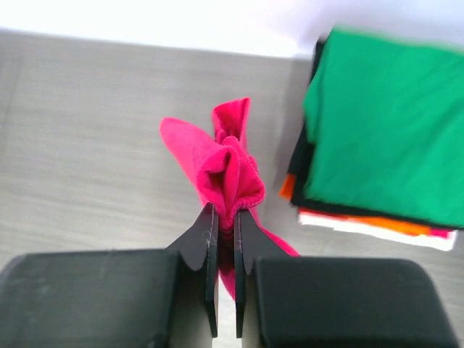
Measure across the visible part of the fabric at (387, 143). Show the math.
Physical span ≈ 20.7 cm
Endpoints: (375, 210), (406, 44)
Apparent span = √((406 - 375)² + (210 - 44)²) = 169 px
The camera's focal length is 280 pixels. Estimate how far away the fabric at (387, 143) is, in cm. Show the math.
Depth = focal length · physical span / apparent span = 280 · 20.7 / 169 = 34.3 cm
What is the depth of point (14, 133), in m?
0.54
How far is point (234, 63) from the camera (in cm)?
50.7
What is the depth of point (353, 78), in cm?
34.3
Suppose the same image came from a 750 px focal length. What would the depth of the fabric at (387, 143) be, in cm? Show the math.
Depth = focal length · physical span / apparent span = 750 · 20.7 / 169 = 91.9 cm
